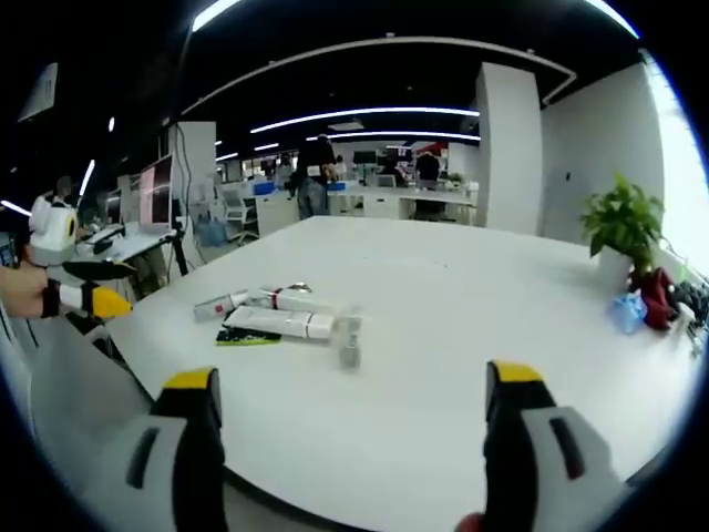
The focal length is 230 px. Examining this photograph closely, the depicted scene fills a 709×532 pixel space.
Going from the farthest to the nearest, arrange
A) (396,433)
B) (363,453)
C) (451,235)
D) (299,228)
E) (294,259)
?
(299,228)
(451,235)
(294,259)
(396,433)
(363,453)

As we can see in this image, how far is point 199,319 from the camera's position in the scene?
0.371m

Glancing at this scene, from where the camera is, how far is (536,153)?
70.02 inches

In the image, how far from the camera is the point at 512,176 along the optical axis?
6.630 ft

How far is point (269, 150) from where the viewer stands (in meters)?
4.816

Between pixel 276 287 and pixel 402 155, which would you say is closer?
pixel 276 287

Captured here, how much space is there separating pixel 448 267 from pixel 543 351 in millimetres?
354

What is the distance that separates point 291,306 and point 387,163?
4.800 metres

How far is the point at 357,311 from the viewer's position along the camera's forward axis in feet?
1.303

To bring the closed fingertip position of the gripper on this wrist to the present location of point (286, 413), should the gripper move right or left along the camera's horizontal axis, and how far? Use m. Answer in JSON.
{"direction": "left", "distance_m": 0.087}

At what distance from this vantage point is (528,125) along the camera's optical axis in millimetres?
1672

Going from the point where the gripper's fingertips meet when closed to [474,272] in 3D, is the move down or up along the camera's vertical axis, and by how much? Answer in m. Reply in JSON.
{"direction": "up", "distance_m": 0.035}

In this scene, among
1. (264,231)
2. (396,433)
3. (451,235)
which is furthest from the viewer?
(264,231)

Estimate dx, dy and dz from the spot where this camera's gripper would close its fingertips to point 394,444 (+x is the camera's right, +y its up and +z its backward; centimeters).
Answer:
(3.1, -12.7, -5.2)

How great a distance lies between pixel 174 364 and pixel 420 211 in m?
3.194

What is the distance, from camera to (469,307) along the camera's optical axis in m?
0.406

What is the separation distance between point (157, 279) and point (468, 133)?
633.9 cm

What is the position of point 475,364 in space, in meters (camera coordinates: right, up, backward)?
(0.173, -0.140, -0.272)

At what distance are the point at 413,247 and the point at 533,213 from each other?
2.413 meters

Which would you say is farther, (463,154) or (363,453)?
(463,154)

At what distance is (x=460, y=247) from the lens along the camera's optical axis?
0.740 meters

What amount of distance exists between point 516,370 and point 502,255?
2.390 feet

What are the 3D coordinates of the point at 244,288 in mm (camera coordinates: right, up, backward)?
(-255, -57, -502)

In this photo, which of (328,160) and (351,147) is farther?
(351,147)

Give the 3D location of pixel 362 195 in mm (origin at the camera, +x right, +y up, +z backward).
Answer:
(108, 750, -2456)

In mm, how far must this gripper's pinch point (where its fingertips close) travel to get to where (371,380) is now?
167

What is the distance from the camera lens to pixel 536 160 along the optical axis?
1.811 metres
